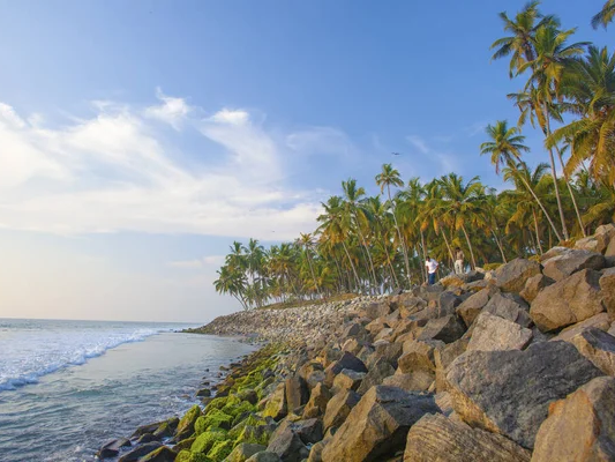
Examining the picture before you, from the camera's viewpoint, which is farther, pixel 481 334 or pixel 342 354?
pixel 342 354

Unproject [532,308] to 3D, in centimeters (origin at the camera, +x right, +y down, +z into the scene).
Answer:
(384, 133, 736)

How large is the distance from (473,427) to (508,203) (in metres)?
43.5

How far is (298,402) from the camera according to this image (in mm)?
8342

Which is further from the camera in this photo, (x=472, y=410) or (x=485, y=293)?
(x=485, y=293)

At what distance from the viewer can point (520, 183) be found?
39.3 m

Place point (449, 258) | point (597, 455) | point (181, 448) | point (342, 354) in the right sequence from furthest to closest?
1. point (449, 258)
2. point (342, 354)
3. point (181, 448)
4. point (597, 455)

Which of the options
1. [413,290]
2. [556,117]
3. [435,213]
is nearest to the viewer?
[413,290]

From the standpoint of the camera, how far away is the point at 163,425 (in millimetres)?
9130

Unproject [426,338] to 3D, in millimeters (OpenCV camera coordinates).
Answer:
(2349, 2139, 8461)

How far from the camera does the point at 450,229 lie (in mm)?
44858

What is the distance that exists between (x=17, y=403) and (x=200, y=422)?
21.9 feet

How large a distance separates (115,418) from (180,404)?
200cm

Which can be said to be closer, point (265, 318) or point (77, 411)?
point (77, 411)

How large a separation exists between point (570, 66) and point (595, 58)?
123 centimetres

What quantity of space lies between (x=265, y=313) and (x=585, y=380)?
52.1 m

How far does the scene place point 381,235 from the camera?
51.1 metres

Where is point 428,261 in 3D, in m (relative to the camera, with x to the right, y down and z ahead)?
(5.94, 1.51, 21.00)

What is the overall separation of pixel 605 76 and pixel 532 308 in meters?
22.6

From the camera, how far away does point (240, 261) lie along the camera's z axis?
257 ft

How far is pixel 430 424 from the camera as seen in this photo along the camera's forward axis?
4.16m

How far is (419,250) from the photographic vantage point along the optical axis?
52.0 metres

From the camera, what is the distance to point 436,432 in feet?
13.3
